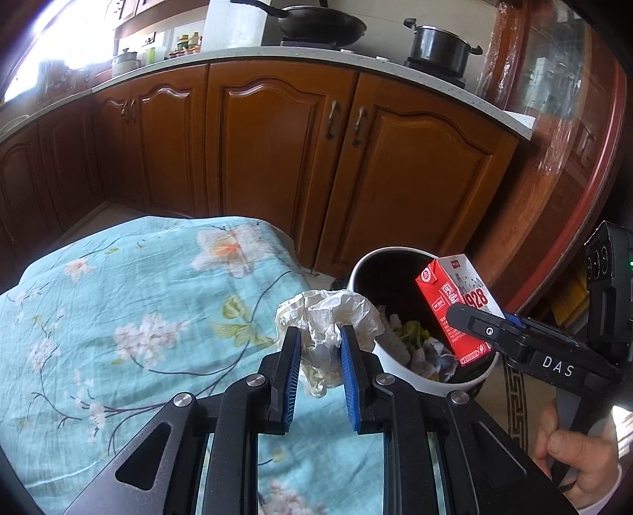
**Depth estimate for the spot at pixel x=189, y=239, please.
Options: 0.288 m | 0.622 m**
0.288 m

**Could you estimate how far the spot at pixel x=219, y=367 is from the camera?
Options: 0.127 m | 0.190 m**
0.190 m

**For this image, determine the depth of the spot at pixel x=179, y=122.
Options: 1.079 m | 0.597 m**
0.597 m

